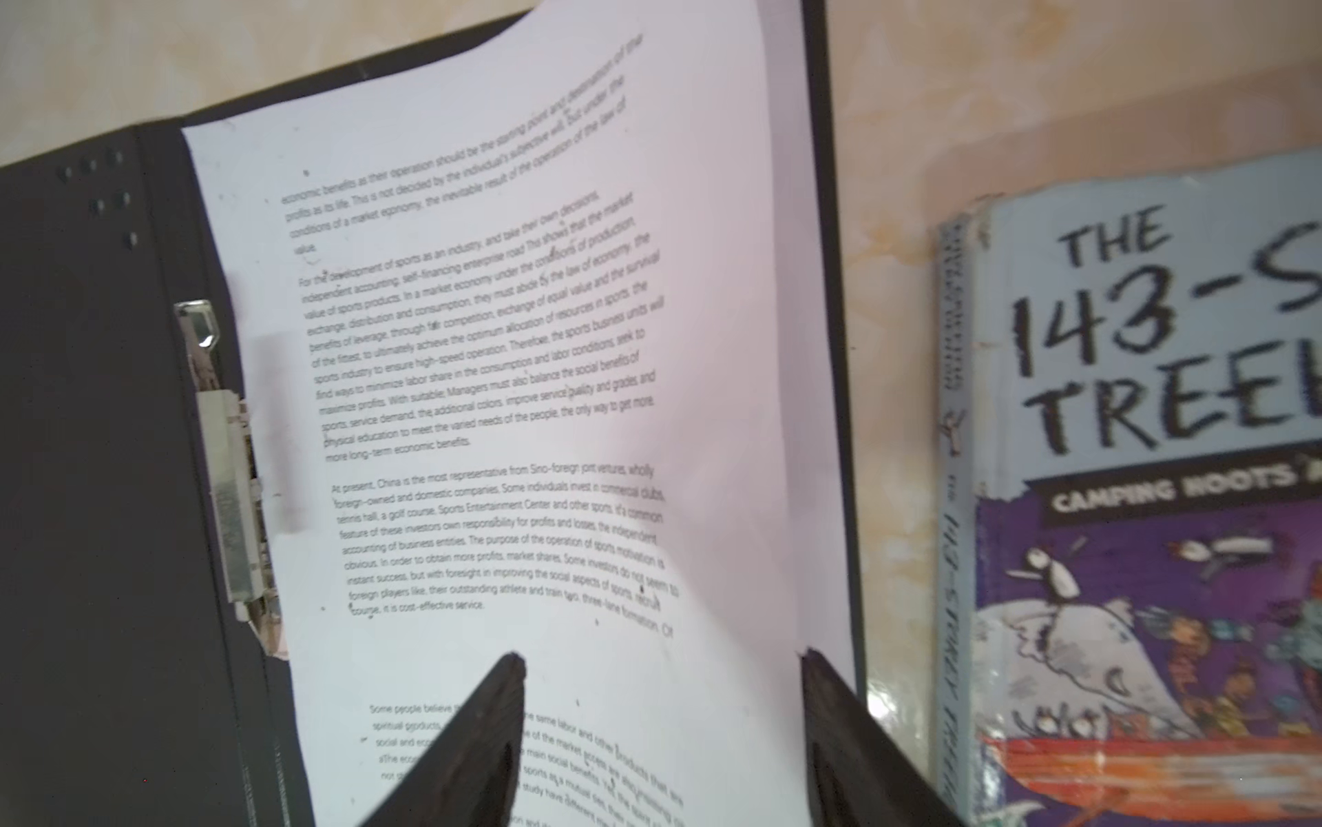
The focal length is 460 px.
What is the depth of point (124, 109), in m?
0.18
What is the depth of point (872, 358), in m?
0.14
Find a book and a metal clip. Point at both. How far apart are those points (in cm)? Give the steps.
Book: pixel (1131, 415), depth ≈ 10.4 cm
Metal clip: pixel (222, 411), depth ≈ 15.7 cm
Gap across the image ≈ 25.4 cm
Depth gap = 15.7 − 10.4 = 5.3 cm
Straight-line distance = √(gap across the image² + depth gap²) = √(25.4² + 5.3²) = 25.9 cm
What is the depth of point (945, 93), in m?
0.12
